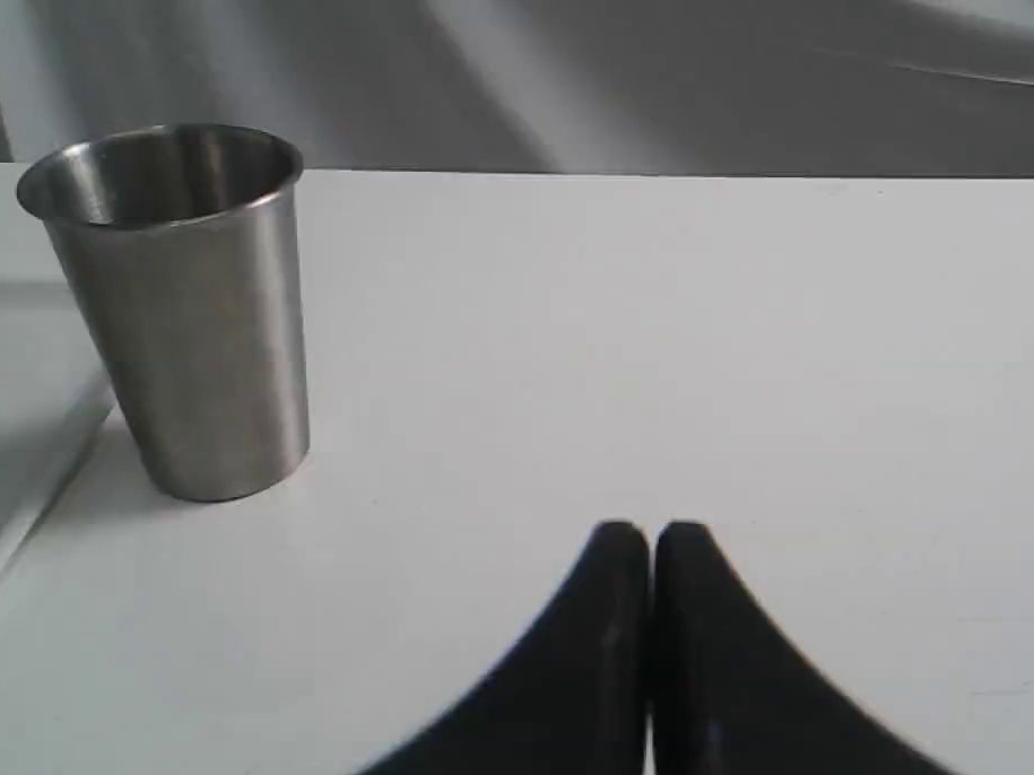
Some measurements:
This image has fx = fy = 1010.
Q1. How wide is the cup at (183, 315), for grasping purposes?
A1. Around 7.5 centimeters.

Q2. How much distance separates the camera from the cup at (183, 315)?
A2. Around 34.2 centimeters.

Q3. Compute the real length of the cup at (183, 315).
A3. Around 14.0 centimeters.

